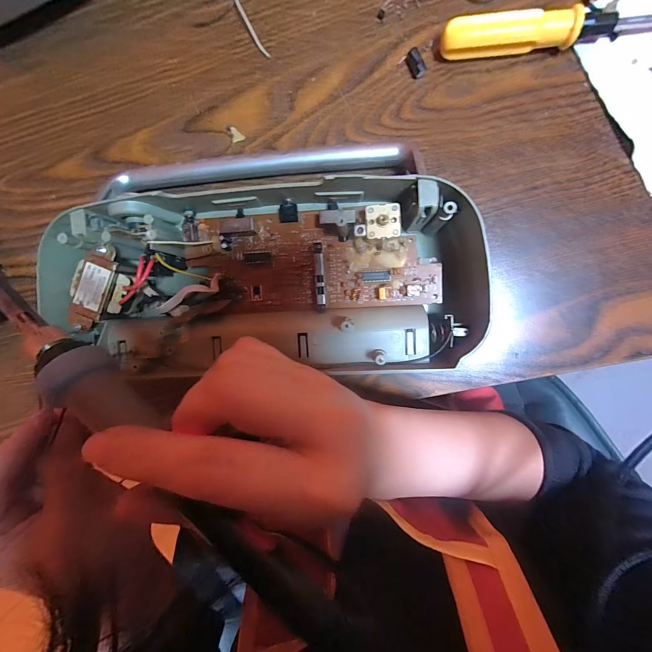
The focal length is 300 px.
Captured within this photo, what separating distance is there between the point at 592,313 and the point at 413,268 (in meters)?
0.14

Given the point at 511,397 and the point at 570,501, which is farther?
the point at 511,397

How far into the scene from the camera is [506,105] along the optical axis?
20.9cm

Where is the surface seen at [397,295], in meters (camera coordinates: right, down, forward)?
(0.050, -0.021, 0.208)

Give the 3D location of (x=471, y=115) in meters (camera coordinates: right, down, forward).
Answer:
(0.102, -0.147, 0.211)

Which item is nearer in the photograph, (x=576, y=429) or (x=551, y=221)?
(x=551, y=221)

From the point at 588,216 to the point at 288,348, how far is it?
230 mm

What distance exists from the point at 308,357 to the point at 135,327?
0.13 metres

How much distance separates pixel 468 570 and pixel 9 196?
408 mm

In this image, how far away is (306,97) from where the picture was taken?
0.724ft

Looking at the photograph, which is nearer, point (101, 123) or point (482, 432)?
point (482, 432)

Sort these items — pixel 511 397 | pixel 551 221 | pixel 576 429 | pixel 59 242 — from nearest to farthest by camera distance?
1. pixel 59 242
2. pixel 551 221
3. pixel 576 429
4. pixel 511 397

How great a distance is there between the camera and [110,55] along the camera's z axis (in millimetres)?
219

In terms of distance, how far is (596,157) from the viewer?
0.679 feet

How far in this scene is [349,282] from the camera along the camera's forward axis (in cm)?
21.0

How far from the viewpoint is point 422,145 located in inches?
8.57

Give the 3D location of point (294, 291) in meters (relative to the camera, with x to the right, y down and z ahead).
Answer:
(-0.022, -0.025, 0.214)

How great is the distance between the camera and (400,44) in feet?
0.69

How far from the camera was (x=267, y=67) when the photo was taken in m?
0.22

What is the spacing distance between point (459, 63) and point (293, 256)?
17.7 cm

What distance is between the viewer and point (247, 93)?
0.22 metres

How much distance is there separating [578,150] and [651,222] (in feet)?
0.23

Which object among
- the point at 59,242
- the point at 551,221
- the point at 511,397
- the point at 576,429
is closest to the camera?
the point at 59,242
